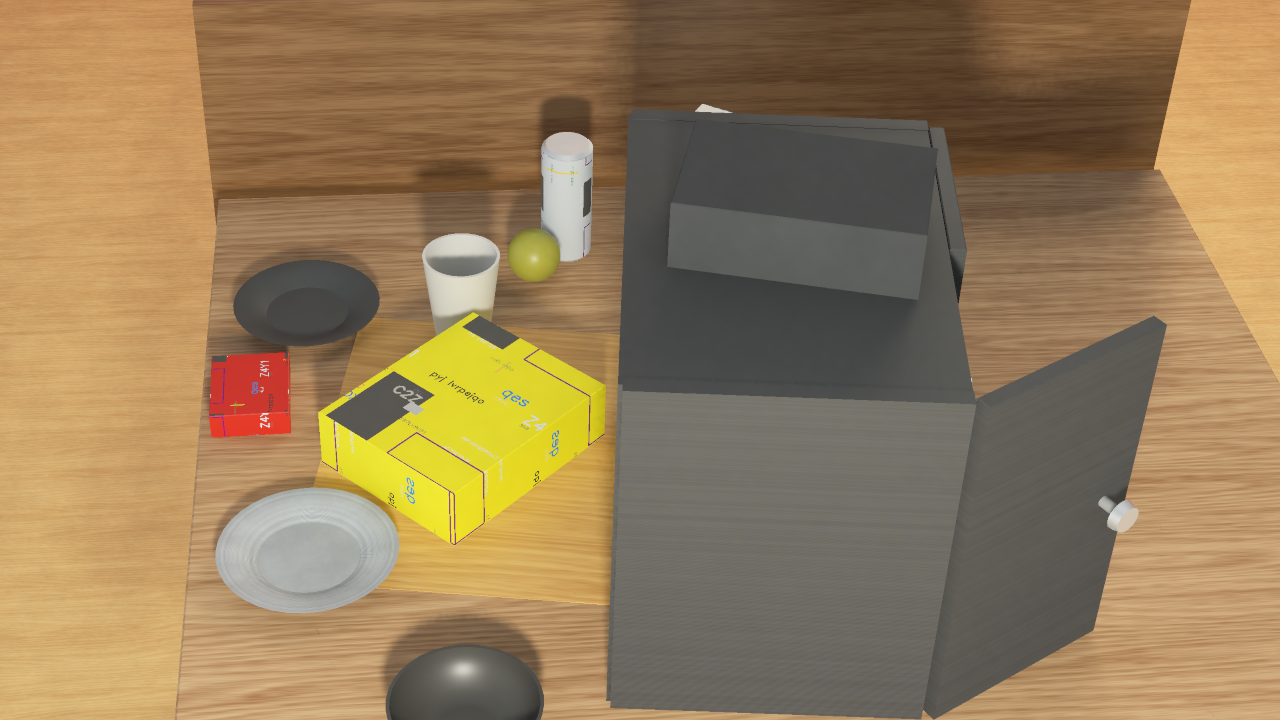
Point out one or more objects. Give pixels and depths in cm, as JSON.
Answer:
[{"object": "ball", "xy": [534, 255], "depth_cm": 213.9}, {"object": "can", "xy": [567, 193], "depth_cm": 214.8}]

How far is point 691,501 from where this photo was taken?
1.570 meters

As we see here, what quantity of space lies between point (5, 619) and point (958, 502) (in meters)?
1.710

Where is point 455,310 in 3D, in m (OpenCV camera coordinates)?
(-0.181, -0.048, 2.038)

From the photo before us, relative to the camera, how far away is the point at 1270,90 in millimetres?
4093

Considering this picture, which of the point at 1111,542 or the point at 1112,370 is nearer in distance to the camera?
the point at 1112,370

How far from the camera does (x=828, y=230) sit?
62.23 inches

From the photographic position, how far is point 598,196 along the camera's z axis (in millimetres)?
2308

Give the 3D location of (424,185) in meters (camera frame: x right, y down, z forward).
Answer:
(-0.243, -0.197, 2.346)

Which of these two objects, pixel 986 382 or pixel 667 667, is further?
pixel 986 382

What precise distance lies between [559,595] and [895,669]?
310 mm

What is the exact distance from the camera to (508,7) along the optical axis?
2.218 m

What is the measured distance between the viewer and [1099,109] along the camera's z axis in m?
2.383

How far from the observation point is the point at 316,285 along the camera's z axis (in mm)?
2149

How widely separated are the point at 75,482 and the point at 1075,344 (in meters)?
1.601

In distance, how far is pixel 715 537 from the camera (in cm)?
159.3

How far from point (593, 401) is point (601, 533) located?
0.134m

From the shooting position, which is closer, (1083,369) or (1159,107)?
(1083,369)
